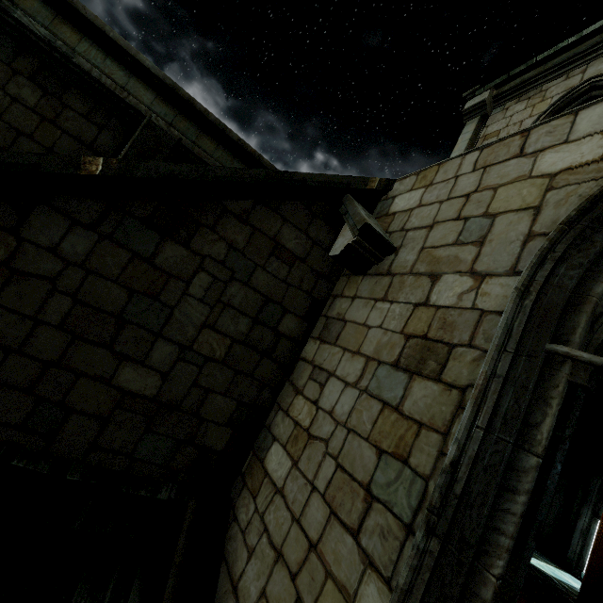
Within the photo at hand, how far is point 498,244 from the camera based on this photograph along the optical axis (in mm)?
2758

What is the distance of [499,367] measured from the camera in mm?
2217

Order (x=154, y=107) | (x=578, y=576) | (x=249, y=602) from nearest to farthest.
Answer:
(x=249, y=602) < (x=154, y=107) < (x=578, y=576)

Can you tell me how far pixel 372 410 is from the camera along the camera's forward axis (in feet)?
9.66

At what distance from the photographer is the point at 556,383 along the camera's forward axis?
2051 mm

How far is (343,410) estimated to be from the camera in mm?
3248

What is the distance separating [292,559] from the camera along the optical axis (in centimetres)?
282

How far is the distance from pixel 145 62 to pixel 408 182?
4928 mm

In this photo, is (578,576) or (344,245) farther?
(578,576)

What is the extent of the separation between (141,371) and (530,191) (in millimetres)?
4463

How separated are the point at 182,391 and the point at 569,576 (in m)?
13.7

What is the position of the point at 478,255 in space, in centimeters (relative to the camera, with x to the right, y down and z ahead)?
(169, -44, 288)

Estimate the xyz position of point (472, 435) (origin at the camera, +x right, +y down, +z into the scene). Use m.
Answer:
(1.21, 0.95, 2.14)

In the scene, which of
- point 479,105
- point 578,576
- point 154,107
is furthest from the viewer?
point 578,576

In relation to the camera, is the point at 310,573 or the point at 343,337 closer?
the point at 310,573

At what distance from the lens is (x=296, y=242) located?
434cm

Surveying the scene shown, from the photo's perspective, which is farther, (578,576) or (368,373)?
(578,576)

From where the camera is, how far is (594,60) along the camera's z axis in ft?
19.2

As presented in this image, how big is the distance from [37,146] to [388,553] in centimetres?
714

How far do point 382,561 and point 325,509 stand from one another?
27.9 inches

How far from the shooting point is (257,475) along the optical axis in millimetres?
3857

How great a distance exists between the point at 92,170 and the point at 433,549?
4320 mm

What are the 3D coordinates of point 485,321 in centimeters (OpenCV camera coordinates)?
(152, 17, 249)
